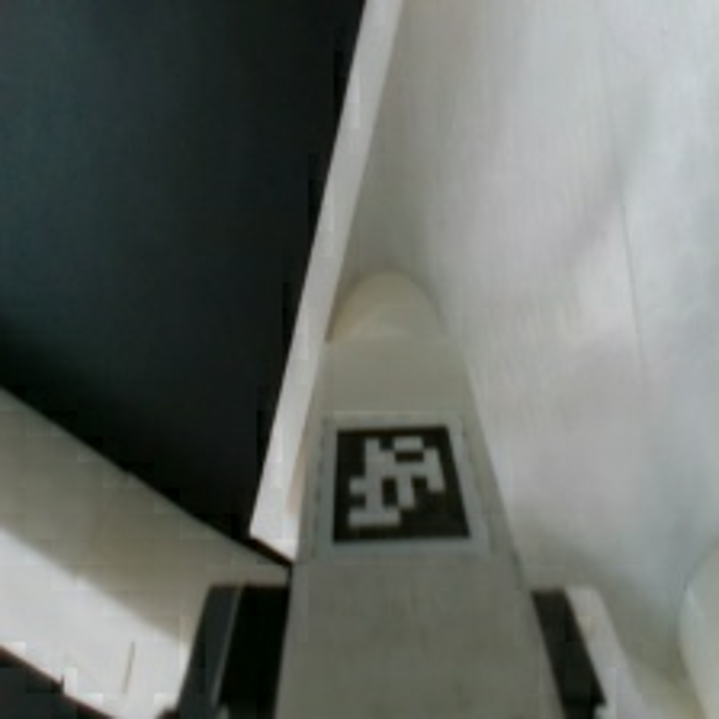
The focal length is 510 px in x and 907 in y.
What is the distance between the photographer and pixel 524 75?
0.411 ft

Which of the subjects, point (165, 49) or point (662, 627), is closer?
point (165, 49)

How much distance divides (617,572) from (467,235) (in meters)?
0.08

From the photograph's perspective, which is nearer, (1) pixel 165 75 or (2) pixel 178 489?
(1) pixel 165 75

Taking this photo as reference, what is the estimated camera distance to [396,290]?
5.27 inches

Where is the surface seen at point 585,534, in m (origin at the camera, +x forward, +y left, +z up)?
(0.153, -0.066, -0.030)

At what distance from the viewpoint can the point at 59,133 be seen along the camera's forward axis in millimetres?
135

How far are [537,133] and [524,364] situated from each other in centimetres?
3.6

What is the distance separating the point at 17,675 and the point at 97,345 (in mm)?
81

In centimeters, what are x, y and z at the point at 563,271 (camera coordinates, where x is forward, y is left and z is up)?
(13.6, -5.3, 1.2)

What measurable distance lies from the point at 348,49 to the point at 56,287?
0.09 m

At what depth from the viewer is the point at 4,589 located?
0.425 feet

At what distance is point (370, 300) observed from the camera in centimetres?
13.3

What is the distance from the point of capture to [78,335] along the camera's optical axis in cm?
14.7

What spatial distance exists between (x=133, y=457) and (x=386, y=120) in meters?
0.10

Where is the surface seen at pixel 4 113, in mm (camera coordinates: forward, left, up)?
(134, 95, 36)

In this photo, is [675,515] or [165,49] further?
[675,515]

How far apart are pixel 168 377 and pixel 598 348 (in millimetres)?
122

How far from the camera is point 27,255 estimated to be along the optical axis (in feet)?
0.47

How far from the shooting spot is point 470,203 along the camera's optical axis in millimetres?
132

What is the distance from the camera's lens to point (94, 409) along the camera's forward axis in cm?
15.2
